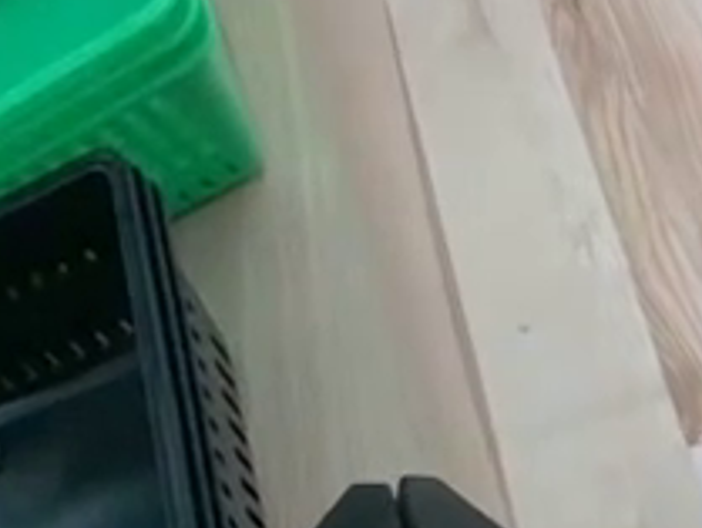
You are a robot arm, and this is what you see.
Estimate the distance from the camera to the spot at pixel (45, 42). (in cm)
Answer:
31.6 centimetres.
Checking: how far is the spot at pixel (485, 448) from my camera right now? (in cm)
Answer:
27.5 centimetres.
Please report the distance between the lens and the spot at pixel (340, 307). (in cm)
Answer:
29.3 centimetres.
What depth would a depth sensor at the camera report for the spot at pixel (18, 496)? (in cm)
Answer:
25.7 centimetres.
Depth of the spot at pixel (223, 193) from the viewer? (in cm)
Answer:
29.0 centimetres.
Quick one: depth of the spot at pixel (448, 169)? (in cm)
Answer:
31.6 centimetres.
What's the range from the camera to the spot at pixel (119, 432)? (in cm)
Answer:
25.4 centimetres.
